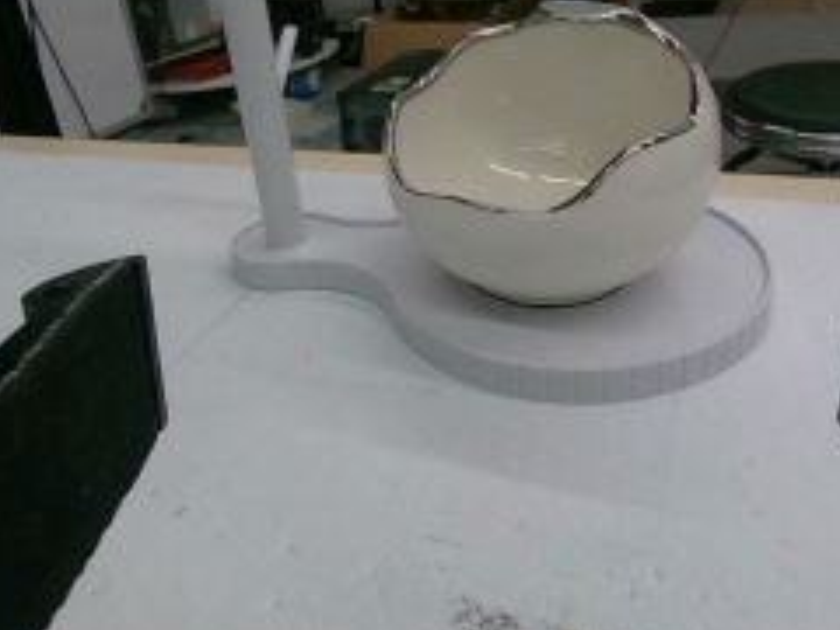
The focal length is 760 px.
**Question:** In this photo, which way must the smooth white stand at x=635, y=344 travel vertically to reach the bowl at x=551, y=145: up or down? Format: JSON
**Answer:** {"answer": "up"}

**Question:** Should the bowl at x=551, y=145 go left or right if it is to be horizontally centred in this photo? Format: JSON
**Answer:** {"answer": "left"}

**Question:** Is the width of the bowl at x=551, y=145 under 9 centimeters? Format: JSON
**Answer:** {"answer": false}

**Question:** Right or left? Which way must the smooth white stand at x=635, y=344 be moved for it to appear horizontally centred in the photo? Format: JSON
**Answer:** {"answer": "left"}

